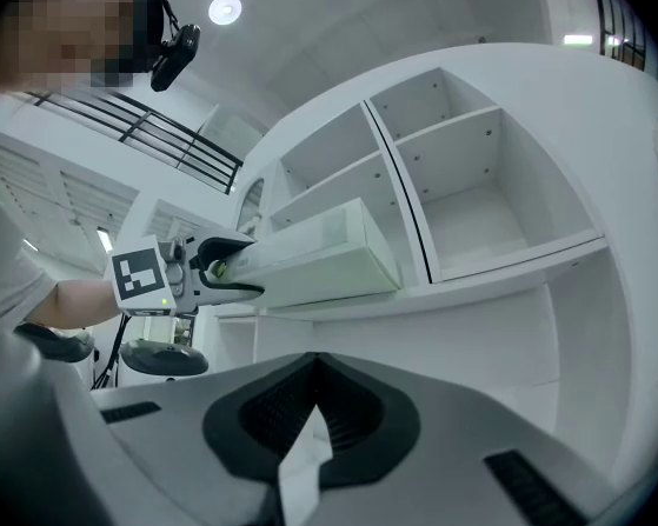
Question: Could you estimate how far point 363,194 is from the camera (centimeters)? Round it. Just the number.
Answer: 49

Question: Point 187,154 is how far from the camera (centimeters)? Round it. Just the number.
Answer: 174

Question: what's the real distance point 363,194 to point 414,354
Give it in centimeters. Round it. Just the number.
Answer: 46

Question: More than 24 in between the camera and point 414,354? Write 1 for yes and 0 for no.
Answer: 0

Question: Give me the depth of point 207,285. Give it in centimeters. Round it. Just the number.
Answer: 20

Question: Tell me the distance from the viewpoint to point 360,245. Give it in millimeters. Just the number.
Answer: 164

